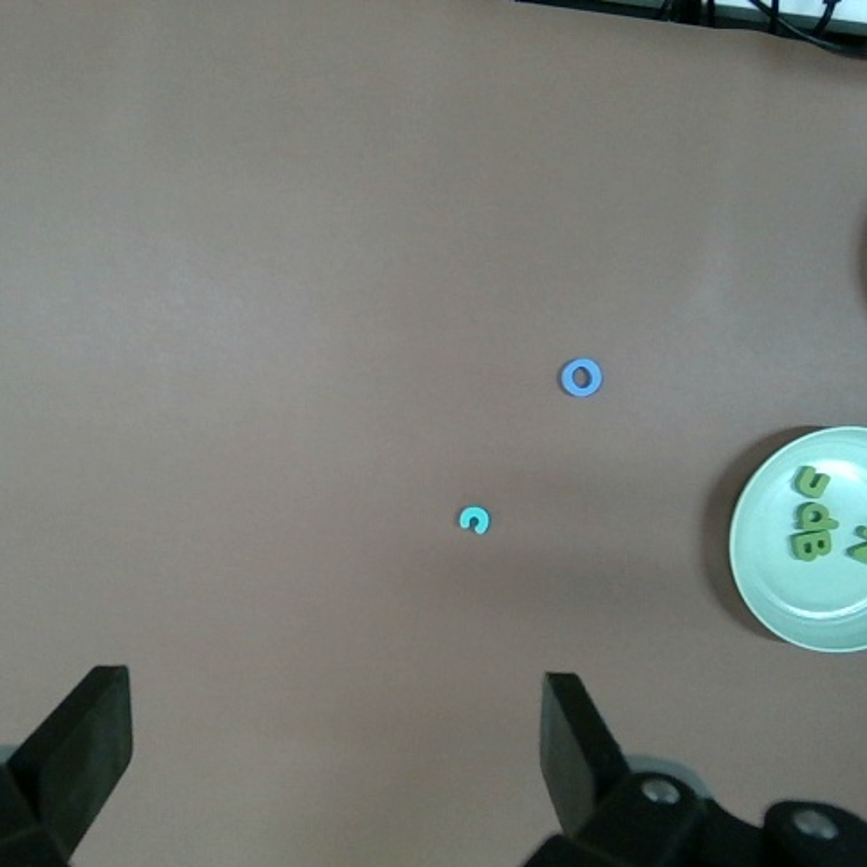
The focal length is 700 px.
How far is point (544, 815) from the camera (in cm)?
63.9
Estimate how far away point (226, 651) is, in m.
0.625
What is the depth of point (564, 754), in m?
0.131
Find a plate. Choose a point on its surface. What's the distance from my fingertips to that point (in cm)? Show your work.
Where the fingertips would meet: at (337, 706), depth ≈ 16.4 cm
Plate: at (839, 591), depth ≈ 61.9 cm
Forward = object depth - fingertip depth = 61.9 - 16.4 = 45.5 cm
Right of the fingertips ≈ 41.9 cm
Down from the fingertips ≈ 7.2 cm
Total distance = √(forward² + right² + down²) = √(45.5² + 41.9² + 7.2²) = 62.3 cm
